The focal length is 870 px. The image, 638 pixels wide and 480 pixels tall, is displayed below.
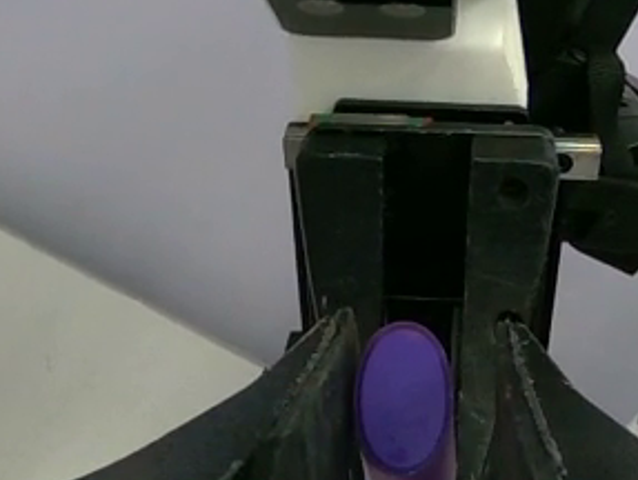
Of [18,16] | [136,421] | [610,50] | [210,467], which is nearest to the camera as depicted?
[210,467]

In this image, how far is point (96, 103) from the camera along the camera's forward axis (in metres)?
0.831

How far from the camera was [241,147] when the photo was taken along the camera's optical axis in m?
0.824

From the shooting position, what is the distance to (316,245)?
212mm

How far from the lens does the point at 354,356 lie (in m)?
0.137

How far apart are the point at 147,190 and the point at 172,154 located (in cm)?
4.7

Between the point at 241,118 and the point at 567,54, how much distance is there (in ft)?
1.792

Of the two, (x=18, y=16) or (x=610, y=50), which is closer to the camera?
(x=610, y=50)

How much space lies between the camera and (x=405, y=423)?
133 millimetres

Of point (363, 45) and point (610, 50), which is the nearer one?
point (363, 45)

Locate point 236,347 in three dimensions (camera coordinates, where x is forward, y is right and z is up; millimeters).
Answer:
(929, -82, -112)

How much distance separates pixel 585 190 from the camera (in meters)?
0.296

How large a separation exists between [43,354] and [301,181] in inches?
24.09

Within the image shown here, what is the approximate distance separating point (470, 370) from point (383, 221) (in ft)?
0.137

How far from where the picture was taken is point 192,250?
0.885 meters

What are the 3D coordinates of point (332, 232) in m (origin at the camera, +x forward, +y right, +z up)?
(0.210, 0.004, 0.002)

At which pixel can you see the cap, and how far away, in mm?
(405,430), 133 mm

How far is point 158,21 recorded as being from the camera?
78.2cm
